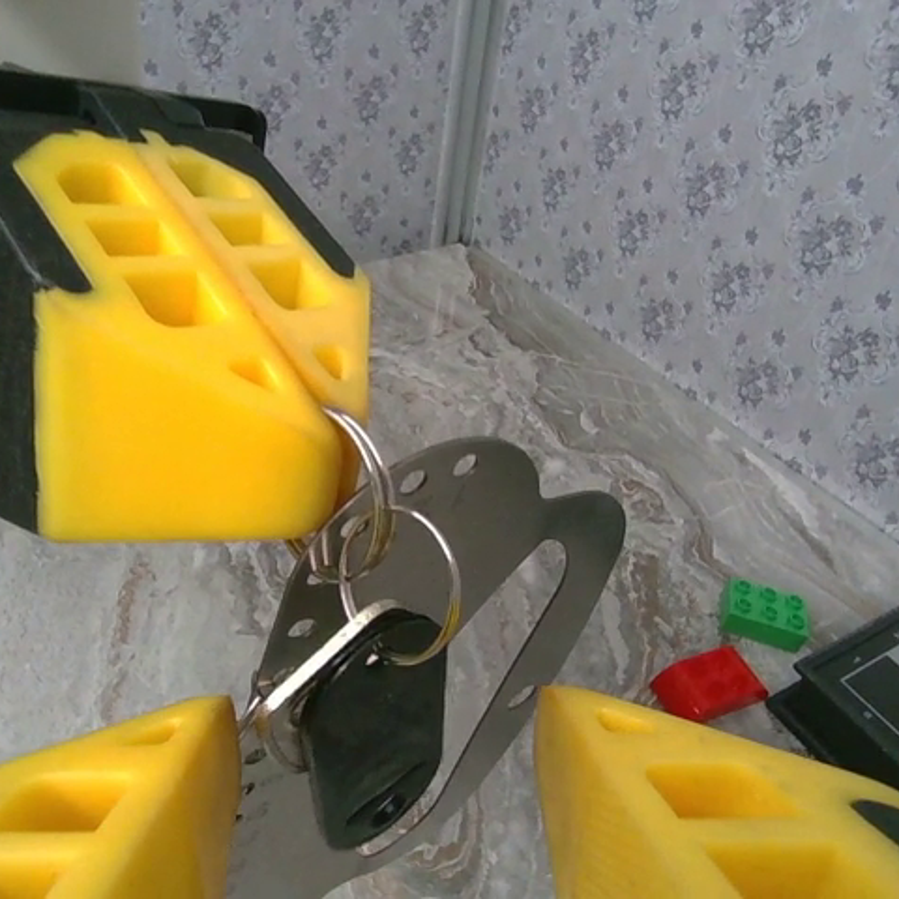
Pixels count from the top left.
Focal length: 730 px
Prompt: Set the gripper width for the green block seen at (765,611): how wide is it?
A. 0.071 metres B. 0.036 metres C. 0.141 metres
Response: B

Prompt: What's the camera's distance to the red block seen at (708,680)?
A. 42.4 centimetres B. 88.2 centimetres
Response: A

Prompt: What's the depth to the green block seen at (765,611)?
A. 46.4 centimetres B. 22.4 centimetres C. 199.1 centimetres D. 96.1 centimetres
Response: A

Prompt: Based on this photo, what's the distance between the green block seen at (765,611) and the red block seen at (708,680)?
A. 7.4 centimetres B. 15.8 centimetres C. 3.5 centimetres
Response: A

